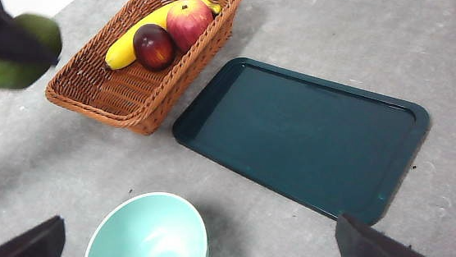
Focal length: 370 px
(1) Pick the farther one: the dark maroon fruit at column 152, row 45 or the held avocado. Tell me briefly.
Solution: the dark maroon fruit
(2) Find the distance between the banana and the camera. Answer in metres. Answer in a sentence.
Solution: It's about 0.56 m away.
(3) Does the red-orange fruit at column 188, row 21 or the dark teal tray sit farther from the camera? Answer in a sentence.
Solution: That would be the red-orange fruit.
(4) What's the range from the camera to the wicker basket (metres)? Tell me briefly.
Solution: Looks like 0.57 m.
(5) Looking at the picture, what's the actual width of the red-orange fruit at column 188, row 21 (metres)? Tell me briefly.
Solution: Approximately 0.07 m.
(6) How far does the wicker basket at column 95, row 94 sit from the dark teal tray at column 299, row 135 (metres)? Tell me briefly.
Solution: Somewhere around 0.32 m.
